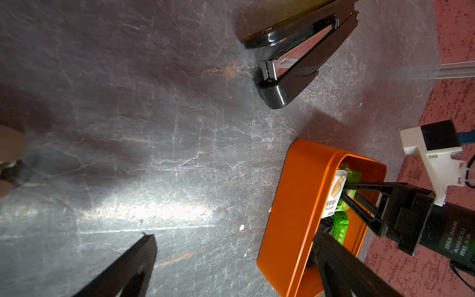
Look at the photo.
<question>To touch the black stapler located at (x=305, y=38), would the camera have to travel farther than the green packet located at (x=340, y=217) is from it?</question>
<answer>no</answer>
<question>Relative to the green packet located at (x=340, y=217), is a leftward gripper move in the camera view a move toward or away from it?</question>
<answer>away from</answer>
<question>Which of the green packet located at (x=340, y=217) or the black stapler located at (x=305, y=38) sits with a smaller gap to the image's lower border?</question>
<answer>the green packet</answer>
